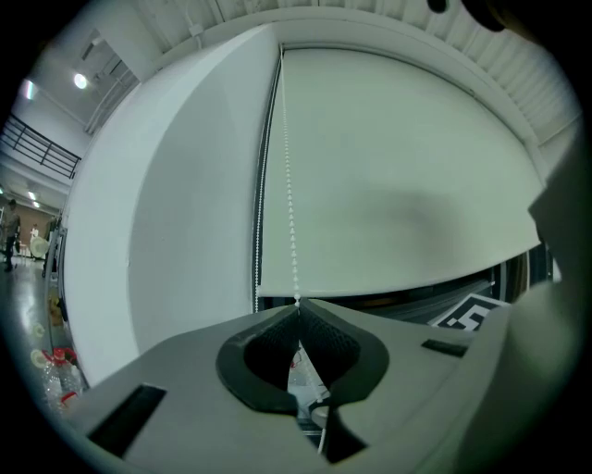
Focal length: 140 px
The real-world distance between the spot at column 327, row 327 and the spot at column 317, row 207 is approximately 0.220m.
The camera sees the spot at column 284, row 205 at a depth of 0.274m.
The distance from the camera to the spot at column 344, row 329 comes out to 0.063m.
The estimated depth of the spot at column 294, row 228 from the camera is 0.261m.
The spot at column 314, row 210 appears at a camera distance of 0.263m.
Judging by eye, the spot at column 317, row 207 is 0.263m from the camera.
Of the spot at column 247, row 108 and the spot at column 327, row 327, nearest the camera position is the spot at column 327, row 327.
